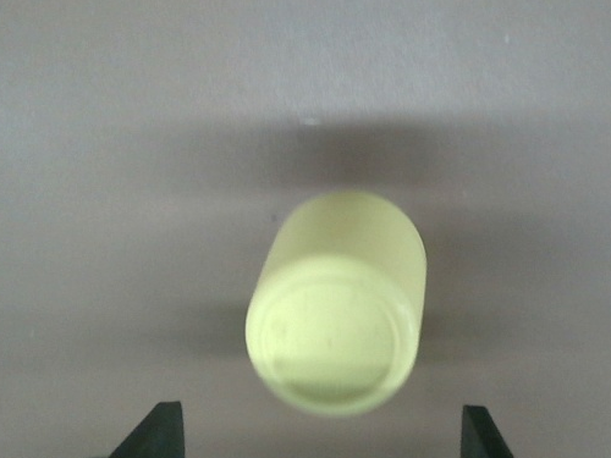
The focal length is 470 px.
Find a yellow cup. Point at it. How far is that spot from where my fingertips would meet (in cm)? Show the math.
Where the fingertips would meet: at (327, 415), depth: about 16.4 cm
Yellow cup: at (335, 312), depth: about 14.8 cm
Ahead = object depth - fingertip depth = 14.8 - 16.4 = -1.6 cm
Right of the fingertips: about 0.4 cm
Down from the fingertips: about -3.8 cm
Straight-line distance = sqrt(ahead^2 + right^2 + down^2) = sqrt((-1.6)^2 + 0.4^2 + (-3.8)^2) = 4.1 cm
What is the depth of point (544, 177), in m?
0.22
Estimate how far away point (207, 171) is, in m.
0.22
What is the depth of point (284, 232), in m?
0.19
